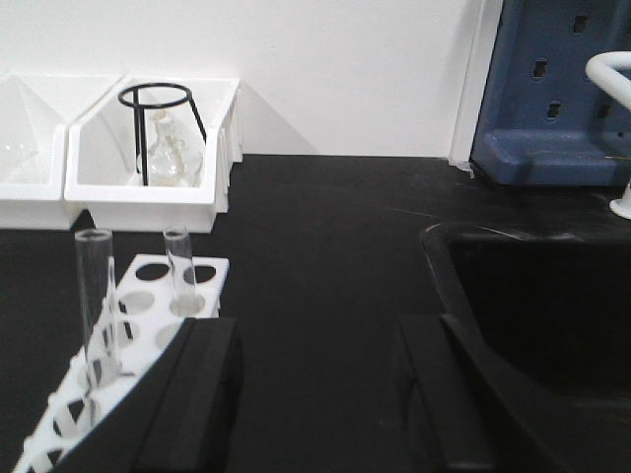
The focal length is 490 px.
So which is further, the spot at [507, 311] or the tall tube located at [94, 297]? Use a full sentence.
Between the spot at [507, 311] and the tall tube located at [94, 297], the greater distance from the camera belongs to the spot at [507, 311].
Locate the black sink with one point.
[532, 297]
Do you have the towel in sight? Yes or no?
no
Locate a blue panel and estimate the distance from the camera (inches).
[552, 89], 26 inches
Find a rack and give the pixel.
[149, 297]
